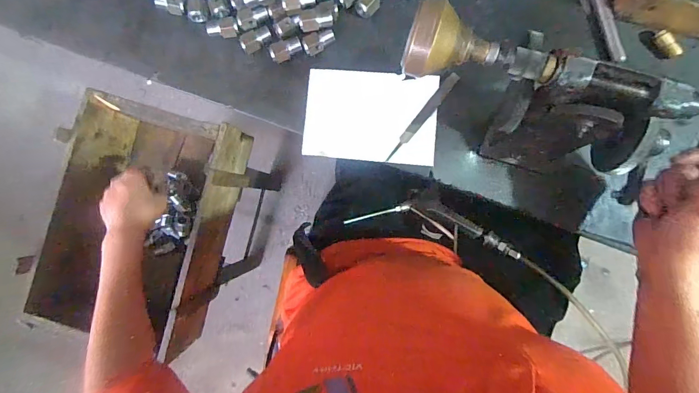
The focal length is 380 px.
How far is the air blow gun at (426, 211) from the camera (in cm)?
58.2
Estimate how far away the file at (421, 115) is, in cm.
45.2
